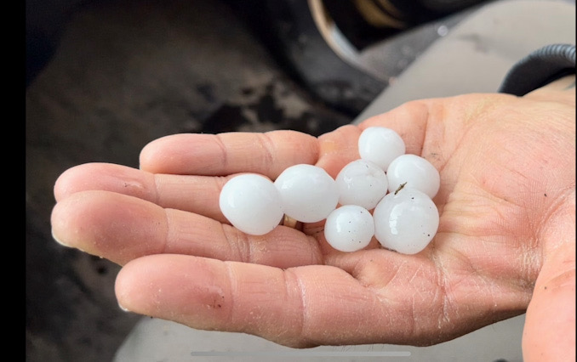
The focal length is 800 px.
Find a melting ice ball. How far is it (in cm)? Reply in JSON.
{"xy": [406, 221], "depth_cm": 23.0}
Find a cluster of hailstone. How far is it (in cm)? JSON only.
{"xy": [345, 198], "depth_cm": 24.9}
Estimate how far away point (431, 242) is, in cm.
23.8
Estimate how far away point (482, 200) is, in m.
0.24
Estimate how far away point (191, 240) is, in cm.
21.9
